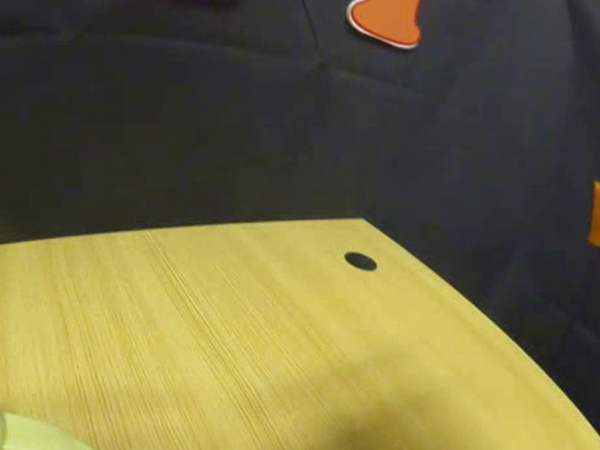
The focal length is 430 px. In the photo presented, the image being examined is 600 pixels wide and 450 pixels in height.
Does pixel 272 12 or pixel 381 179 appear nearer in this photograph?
pixel 272 12

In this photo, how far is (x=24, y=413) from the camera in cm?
24.8

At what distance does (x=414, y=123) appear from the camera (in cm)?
68.8

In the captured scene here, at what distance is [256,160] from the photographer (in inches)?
22.28

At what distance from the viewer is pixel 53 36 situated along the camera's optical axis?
1.088ft

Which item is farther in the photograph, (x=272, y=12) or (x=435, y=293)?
(x=435, y=293)

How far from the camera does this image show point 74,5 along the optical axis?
32.6cm

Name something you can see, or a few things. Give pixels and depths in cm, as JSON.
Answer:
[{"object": "table", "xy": [225, 354], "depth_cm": 38.1}]

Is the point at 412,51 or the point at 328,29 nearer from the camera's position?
the point at 328,29

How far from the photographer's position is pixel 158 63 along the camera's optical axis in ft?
1.36

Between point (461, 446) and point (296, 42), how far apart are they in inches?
20.78

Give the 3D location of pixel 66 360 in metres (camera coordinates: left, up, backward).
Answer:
(0.208, -0.137, -0.317)

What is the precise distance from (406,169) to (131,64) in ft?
1.64

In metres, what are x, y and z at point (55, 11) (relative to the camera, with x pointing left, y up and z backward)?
(0.202, 0.258, -0.318)

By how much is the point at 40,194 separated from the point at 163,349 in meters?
0.26

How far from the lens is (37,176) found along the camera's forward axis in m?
0.41

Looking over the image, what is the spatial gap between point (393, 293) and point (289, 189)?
0.22 m

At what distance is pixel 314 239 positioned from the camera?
0.67 metres
